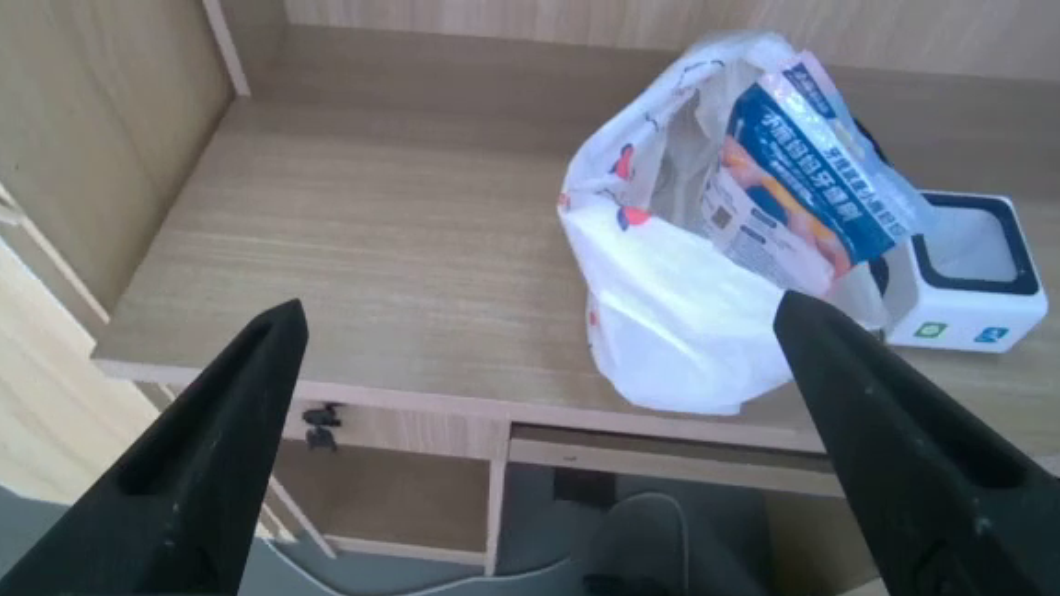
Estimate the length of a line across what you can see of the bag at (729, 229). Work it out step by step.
Real size ≈ 21.4 cm
Opposite edges: (589, 337), (857, 131)
Size in the image = √((857 - 589)² + (337 - 131)²) = 338 px
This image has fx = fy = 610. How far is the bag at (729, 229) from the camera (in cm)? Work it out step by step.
Distance = focal length · real size / size in the image = 610 · 21.4 / 338 = 38.6 cm
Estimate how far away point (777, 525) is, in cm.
106.1
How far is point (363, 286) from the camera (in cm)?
49.6
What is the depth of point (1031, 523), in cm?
7.5
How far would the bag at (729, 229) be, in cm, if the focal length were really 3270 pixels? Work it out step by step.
Distance = focal length · real size / size in the image = 3270 · 21.4 / 338 = 207.0 cm
